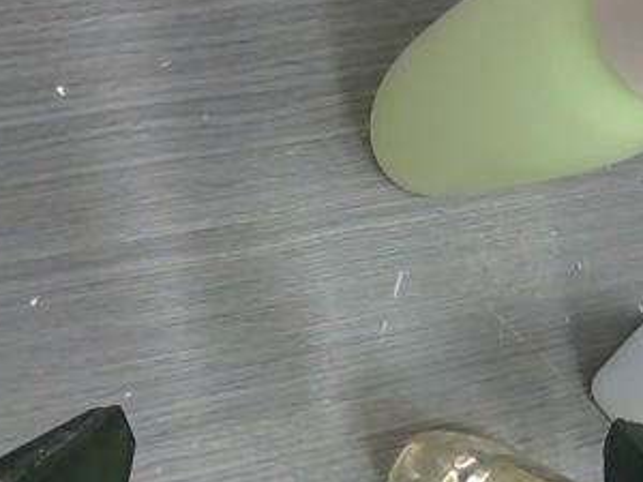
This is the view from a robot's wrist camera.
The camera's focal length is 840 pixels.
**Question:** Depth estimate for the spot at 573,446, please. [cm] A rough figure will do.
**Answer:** That's 34 cm.

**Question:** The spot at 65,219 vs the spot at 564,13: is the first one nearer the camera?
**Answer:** No

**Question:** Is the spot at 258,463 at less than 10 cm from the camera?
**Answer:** No

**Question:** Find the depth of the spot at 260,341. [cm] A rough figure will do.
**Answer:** Roughly 31 cm.

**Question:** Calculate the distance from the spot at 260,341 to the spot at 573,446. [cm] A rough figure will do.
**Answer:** 14 cm or so.

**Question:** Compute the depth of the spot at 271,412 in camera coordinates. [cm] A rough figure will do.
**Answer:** The spot at 271,412 sits about 31 cm away.

